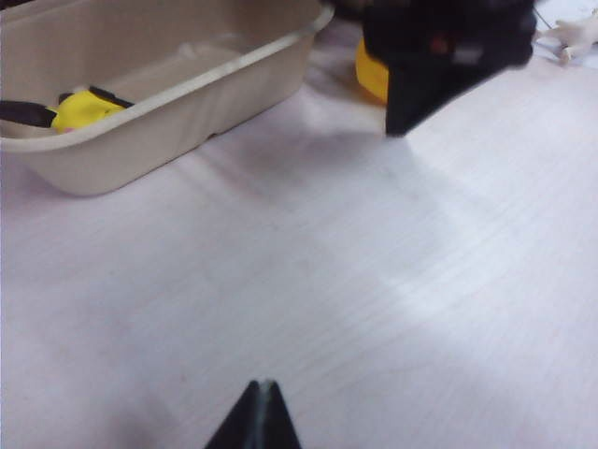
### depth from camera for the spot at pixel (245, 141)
That's 22.4 cm.

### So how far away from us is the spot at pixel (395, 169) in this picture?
Depth: 21.3 cm.

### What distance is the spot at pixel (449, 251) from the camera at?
Around 18.4 cm.

